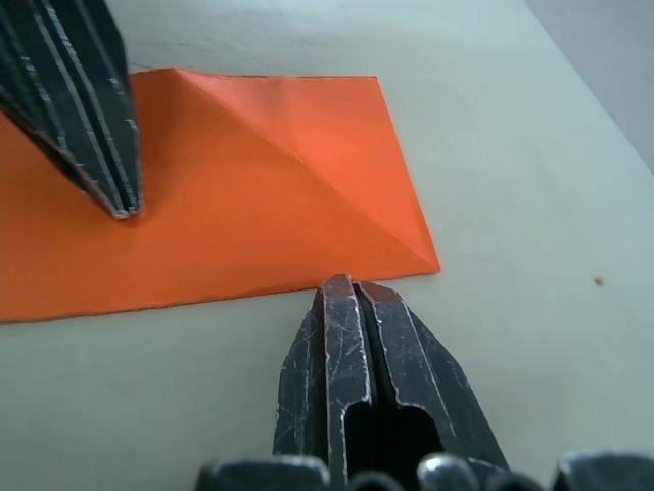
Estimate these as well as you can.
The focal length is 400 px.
more distant: the spot at (x=231, y=278) or the spot at (x=384, y=193) = spot at (x=384, y=193)
the spot at (x=20, y=67) depth value (mm) = 76
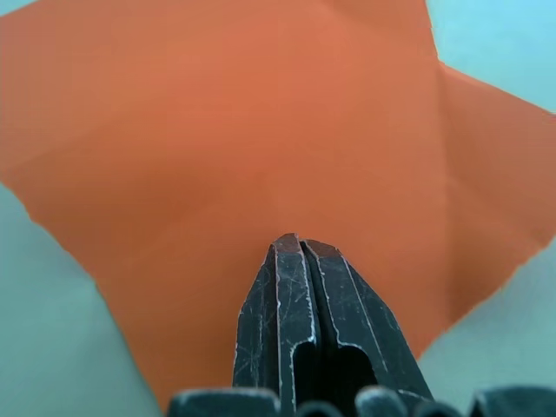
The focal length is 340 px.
more distant: the spot at (x=435, y=199) or the spot at (x=367, y=321) = spot at (x=435, y=199)
the spot at (x=325, y=289) depth value (mm) = 68
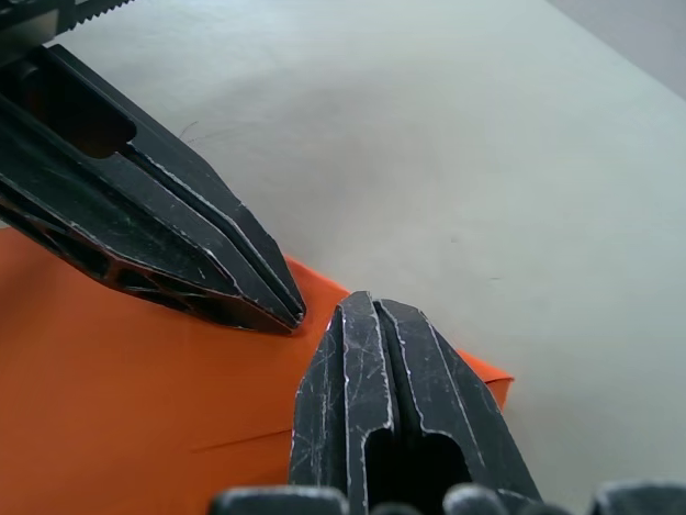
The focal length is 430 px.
more distant: the spot at (x=159, y=220) or the spot at (x=301, y=294) = spot at (x=301, y=294)
the spot at (x=367, y=169) depth value (mm) = 143
